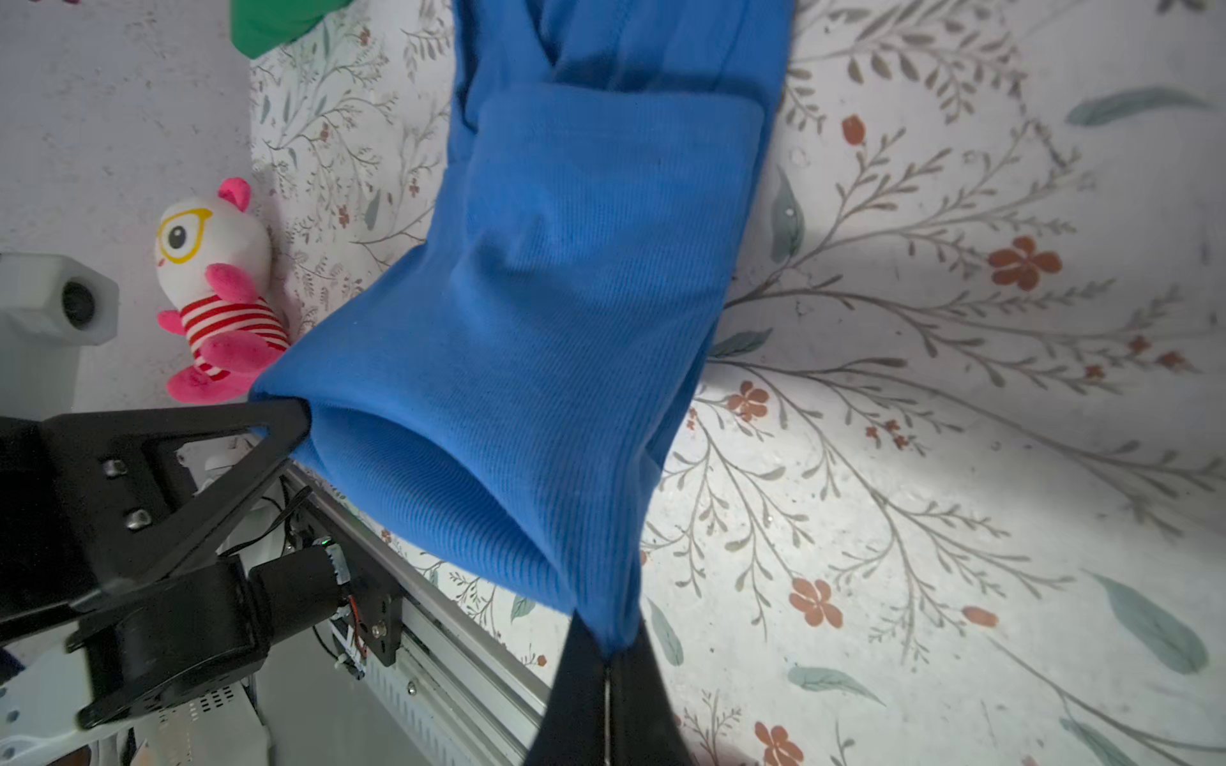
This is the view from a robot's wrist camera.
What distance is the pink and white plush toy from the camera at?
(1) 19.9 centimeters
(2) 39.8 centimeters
(2)
